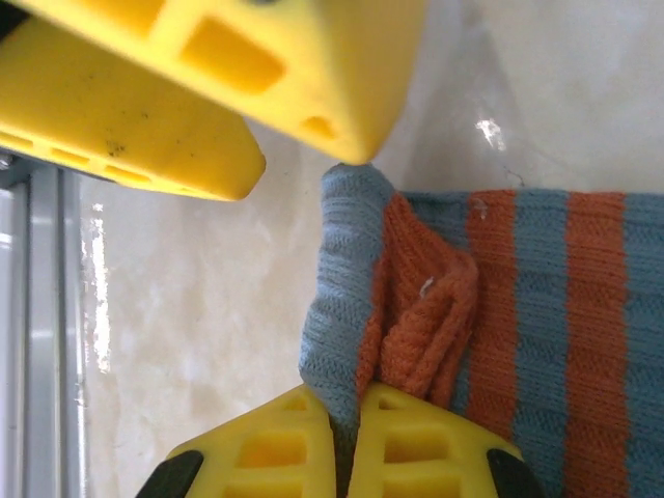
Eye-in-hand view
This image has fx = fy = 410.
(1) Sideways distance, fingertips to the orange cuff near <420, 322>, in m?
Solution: About 0.02m right, I think.
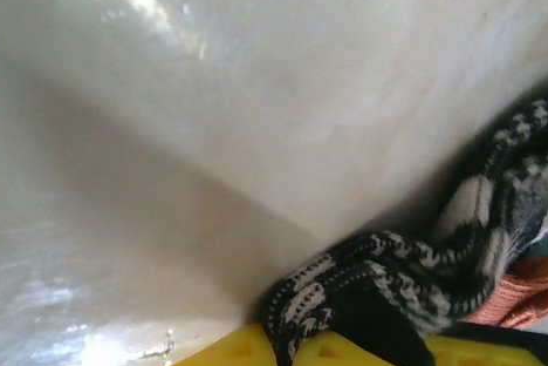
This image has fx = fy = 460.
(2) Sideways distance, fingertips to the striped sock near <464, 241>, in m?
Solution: About 0.04m right, I think.
